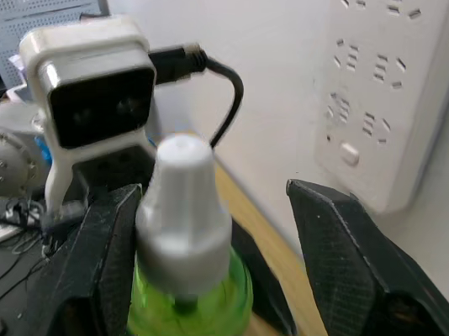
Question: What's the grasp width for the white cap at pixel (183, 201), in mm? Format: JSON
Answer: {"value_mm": 25}

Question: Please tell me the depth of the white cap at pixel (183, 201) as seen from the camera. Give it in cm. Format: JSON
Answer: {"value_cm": 7.9}

